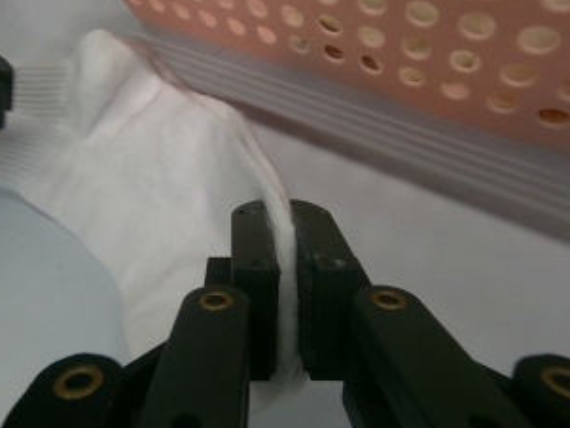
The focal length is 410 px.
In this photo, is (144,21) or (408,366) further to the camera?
(144,21)

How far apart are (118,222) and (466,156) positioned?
0.467 feet

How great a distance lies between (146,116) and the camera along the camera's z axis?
0.177 meters

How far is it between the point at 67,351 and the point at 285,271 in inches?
4.91

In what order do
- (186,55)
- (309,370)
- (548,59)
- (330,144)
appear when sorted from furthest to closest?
1. (186,55)
2. (330,144)
3. (548,59)
4. (309,370)

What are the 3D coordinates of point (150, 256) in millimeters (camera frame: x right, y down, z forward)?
(-55, 17, 163)

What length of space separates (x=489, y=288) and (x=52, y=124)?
7.88 inches

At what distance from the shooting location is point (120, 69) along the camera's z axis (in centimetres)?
18.1

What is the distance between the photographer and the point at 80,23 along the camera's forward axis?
22.3 centimetres

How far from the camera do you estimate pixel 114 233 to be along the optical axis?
0.170 metres

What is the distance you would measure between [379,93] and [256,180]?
0.070m

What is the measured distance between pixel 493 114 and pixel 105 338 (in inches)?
6.65

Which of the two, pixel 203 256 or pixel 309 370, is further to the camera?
pixel 203 256

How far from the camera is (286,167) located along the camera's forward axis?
17.3 cm

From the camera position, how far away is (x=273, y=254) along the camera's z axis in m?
0.082

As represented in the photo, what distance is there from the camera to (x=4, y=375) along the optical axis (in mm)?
164

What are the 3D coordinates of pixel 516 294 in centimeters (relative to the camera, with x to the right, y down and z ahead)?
(7.6, 2.7, 14.5)

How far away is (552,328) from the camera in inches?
5.52

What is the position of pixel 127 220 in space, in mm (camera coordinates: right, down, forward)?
(-67, 3, 170)

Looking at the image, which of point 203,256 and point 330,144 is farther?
point 330,144

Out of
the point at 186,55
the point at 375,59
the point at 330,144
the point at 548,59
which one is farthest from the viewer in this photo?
the point at 186,55

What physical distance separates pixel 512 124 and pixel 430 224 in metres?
0.043

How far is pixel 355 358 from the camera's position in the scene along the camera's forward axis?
7.4 cm
